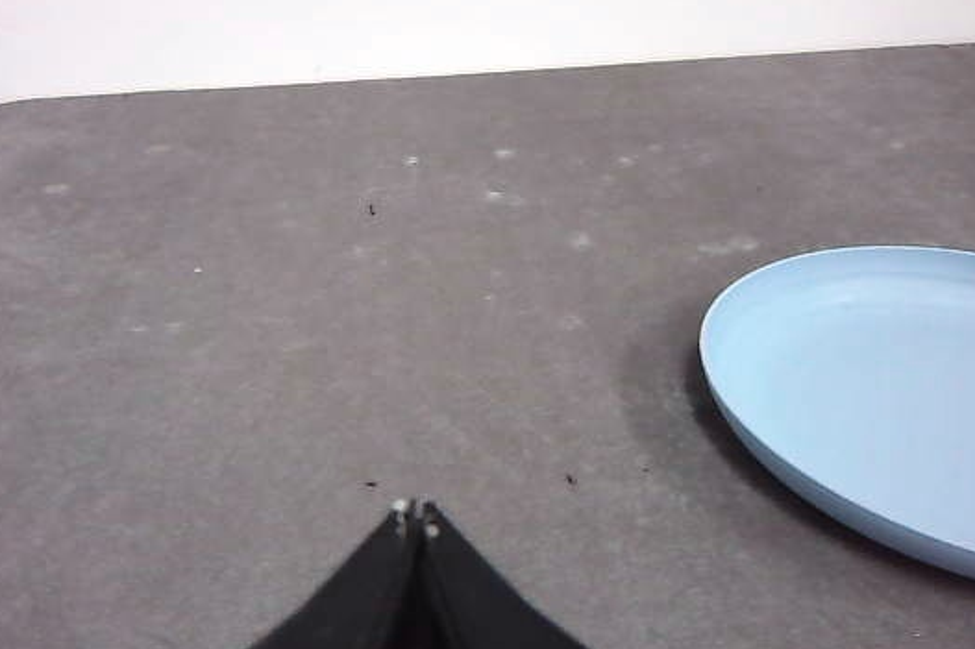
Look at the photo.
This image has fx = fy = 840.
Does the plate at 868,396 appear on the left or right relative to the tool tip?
right
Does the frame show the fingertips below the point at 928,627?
no
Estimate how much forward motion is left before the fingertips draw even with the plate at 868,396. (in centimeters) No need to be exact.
about 19 cm
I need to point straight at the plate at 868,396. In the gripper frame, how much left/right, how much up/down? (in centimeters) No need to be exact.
18 cm right and 6 cm down
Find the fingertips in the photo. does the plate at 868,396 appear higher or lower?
higher
